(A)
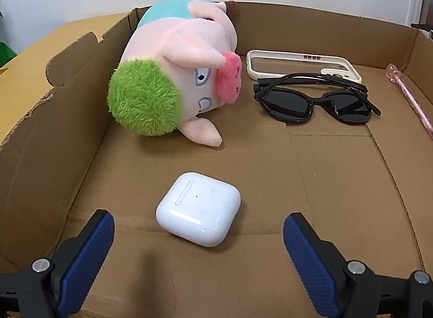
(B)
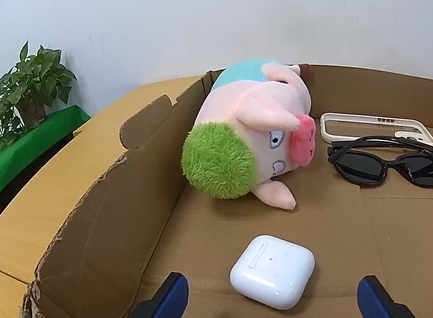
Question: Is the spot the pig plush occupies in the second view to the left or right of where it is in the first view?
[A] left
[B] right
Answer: B

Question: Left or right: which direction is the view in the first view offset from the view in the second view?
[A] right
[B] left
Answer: A

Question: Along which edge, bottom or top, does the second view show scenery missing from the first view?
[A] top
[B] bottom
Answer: A

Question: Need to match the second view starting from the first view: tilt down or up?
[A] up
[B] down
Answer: A

